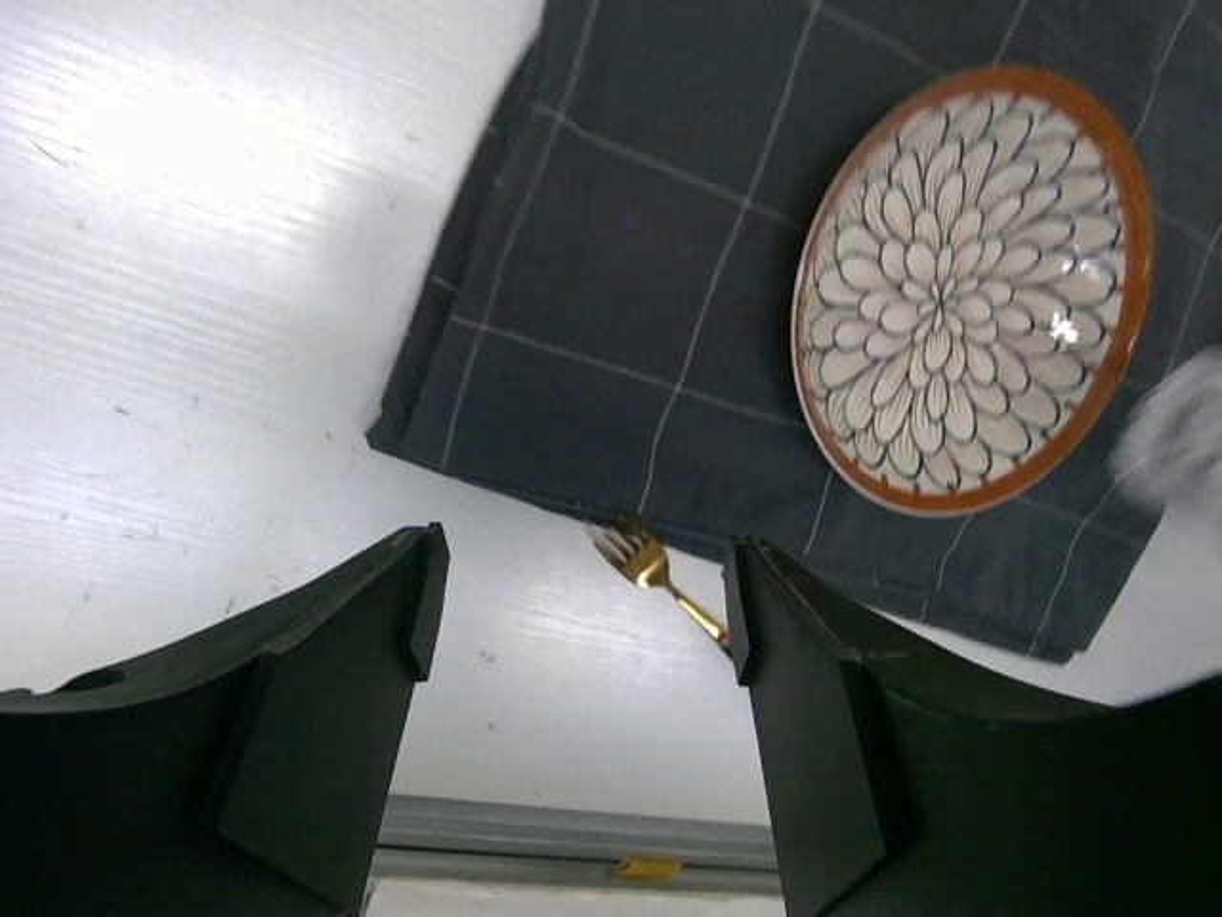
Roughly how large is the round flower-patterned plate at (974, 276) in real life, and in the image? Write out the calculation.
Physical size ≈ 20.5 cm
Edges: (893, 506), (1048, 73)
Size in the image = √((1048 − 893)² + (506 − 73)²) = 460 px
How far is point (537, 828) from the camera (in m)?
0.41
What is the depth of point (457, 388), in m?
0.32
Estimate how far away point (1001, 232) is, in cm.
37.5
